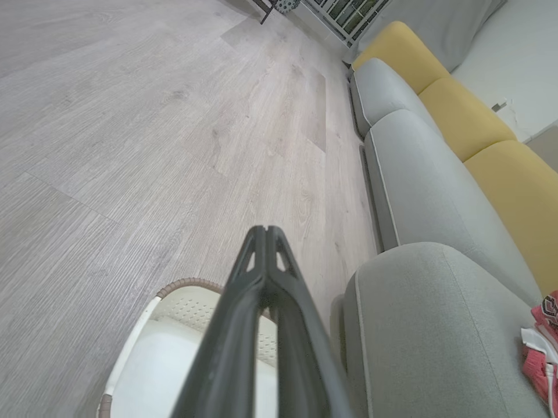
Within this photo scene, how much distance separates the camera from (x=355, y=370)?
60.5 cm

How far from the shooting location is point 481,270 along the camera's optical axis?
667 millimetres

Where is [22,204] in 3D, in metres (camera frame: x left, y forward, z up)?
(0.432, 0.460, 0.008)

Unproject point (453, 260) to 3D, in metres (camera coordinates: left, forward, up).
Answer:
(-0.376, 0.620, -0.112)

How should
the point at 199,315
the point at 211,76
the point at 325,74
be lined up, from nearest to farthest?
the point at 199,315
the point at 211,76
the point at 325,74

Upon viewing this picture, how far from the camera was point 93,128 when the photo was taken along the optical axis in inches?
24.92

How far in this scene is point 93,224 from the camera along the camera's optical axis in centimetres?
51.7

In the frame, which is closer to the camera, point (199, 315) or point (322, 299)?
point (199, 315)

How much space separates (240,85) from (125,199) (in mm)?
841

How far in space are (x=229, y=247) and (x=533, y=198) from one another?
1.505m

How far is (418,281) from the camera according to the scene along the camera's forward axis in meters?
0.606

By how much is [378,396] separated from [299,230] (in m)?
0.485

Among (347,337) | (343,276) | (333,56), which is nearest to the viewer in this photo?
(347,337)

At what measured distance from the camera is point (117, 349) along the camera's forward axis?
1.423ft

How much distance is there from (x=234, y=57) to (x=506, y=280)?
4.689 ft

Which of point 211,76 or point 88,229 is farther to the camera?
point 211,76

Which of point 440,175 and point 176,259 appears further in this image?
point 440,175

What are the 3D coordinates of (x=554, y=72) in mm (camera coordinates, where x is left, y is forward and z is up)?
(-2032, 1996, 1006)

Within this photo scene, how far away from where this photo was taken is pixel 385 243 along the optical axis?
1.136 metres

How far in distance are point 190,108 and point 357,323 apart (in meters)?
0.785

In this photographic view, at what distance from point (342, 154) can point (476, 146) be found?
988 mm

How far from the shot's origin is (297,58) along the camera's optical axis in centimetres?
210.0

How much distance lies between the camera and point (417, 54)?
2.530m
